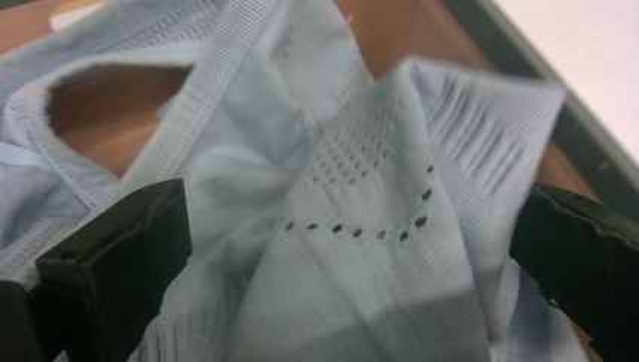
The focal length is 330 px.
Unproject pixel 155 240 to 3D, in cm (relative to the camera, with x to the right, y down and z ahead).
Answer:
(-3.7, 1.3, 7.4)

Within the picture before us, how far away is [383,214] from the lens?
8.6 centimetres

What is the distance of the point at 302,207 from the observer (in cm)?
9.1

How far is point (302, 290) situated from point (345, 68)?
0.320 ft

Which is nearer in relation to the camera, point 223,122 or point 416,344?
point 416,344

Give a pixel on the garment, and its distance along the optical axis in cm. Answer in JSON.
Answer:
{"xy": [354, 181], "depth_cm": 9.1}

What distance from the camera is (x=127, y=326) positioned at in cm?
6.4

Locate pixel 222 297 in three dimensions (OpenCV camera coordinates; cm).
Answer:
(-3.4, 4.1, 11.4)

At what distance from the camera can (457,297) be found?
0.078m

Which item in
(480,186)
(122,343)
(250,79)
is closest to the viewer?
(122,343)

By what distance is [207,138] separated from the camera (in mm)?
129

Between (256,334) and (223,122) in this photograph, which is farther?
(223,122)

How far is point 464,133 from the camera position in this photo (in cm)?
8.8

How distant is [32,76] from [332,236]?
0.134 meters

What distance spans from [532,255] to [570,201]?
0.050 feet

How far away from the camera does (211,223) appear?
4.80 inches

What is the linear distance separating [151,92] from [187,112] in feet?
0.185

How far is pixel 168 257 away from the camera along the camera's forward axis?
0.079 metres
